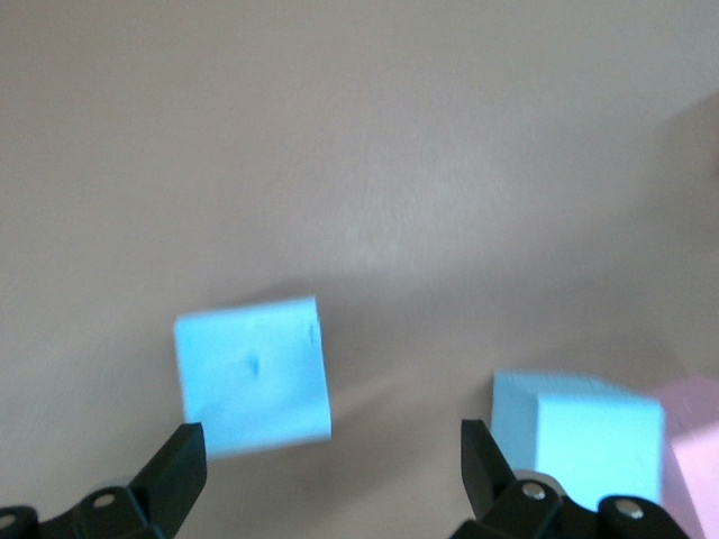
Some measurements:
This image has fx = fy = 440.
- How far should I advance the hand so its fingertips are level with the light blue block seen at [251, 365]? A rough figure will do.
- The light blue block seen at [251, 365] is 21 mm ahead.
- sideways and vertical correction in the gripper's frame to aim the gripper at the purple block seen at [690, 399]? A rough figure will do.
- To center the purple block seen at [690, 399] on the tool axis, the gripper moves 206 mm to the right and 27 mm down.
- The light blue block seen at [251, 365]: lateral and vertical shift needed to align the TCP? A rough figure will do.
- It needs 36 mm to the left and 18 mm up.
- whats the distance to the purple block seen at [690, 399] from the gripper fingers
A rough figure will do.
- The gap is 226 mm.
